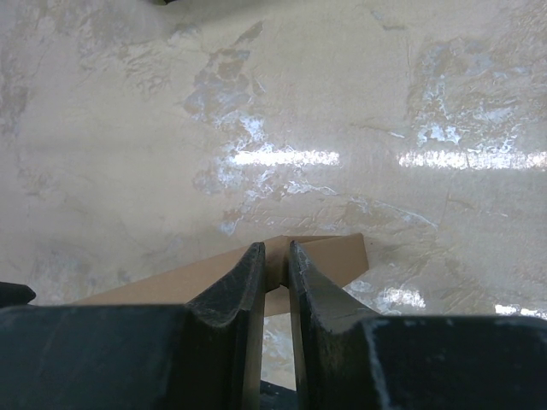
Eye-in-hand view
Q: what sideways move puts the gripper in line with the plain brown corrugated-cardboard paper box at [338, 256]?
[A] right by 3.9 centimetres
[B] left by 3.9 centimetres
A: A
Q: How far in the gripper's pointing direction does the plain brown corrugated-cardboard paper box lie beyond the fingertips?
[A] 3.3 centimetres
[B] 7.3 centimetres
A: A
